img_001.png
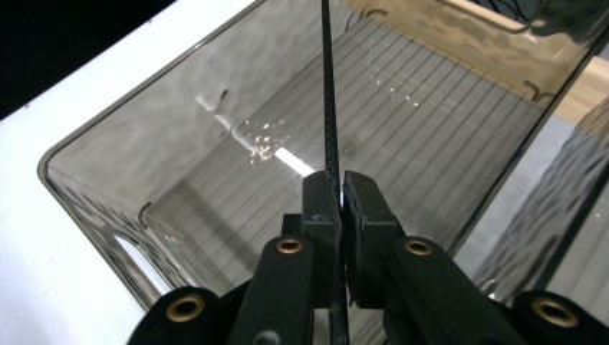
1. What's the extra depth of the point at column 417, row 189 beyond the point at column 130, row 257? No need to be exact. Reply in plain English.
From the camera, the point at column 417, row 189 is more distant than the point at column 130, row 257 by 6 cm.
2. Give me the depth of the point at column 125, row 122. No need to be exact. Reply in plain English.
In this image, the depth of the point at column 125, row 122 is roughly 16 cm.
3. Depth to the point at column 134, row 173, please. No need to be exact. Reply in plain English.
Looking through the camera, the point at column 134, row 173 is about 18 cm away.
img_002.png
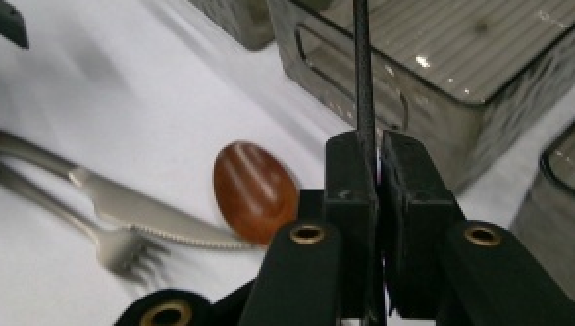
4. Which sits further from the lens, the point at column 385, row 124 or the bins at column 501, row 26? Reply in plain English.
Between the bins at column 501, row 26 and the point at column 385, row 124, the object deeper in the scene is the bins at column 501, row 26.
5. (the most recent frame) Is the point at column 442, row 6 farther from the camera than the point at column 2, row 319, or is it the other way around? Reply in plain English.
Depth comparison of the point at column 442, row 6 and the point at column 2, row 319: the farther is the point at column 442, row 6.
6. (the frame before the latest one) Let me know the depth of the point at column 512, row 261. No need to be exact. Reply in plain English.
The z-distance from the camera to the point at column 512, row 261 is 14 cm.
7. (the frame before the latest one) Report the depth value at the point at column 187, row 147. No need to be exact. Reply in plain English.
From where the picture was taken, the point at column 187, row 147 is about 21 cm away.
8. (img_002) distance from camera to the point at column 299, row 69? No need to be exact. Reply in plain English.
The point at column 299, row 69 appears at a camera distance of 27 cm.
